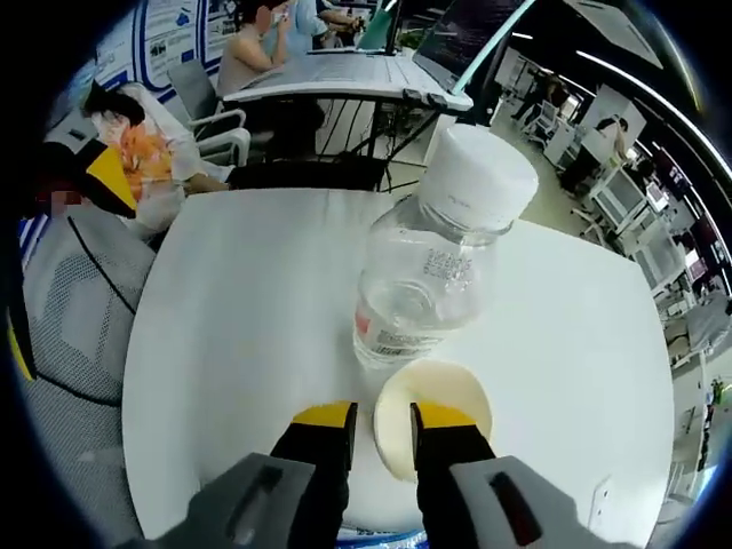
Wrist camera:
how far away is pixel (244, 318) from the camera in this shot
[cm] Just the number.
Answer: 19.6
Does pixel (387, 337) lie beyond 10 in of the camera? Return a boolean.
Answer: false
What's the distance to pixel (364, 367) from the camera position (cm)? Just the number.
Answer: 19.4
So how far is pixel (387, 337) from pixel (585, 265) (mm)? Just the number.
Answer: 448
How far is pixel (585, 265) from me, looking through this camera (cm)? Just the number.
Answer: 33.0
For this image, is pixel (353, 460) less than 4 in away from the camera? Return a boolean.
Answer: false
